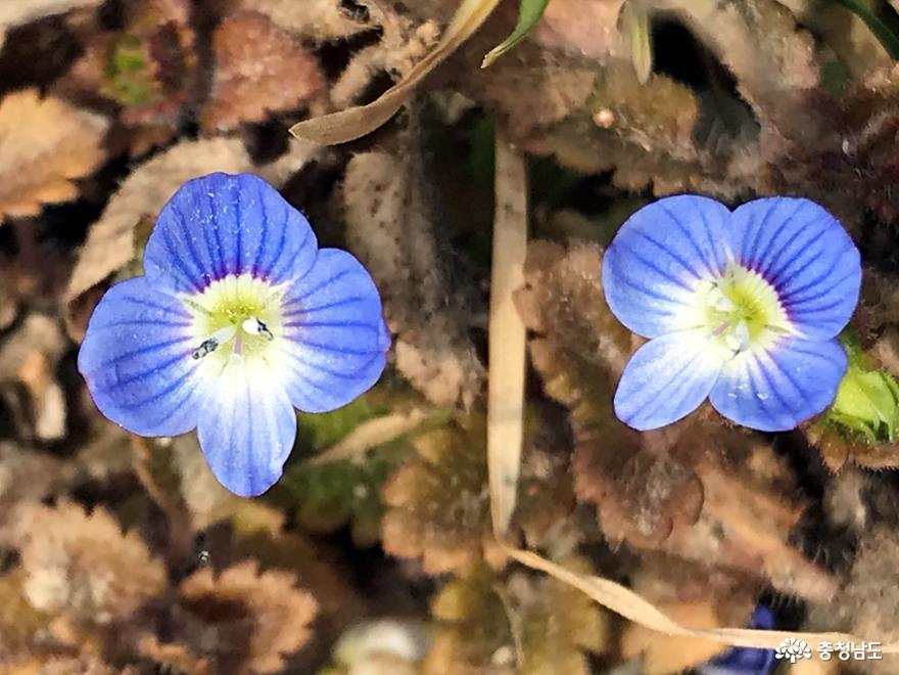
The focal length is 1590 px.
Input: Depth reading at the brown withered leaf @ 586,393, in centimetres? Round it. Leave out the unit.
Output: 5
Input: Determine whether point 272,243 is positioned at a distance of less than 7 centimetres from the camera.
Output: yes
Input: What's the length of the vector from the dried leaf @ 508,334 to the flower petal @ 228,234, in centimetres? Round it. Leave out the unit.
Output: 1
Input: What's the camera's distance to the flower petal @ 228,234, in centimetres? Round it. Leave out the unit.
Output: 5
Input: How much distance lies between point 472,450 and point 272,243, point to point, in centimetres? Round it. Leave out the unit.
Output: 1
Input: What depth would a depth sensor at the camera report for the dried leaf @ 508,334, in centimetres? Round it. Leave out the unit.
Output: 6
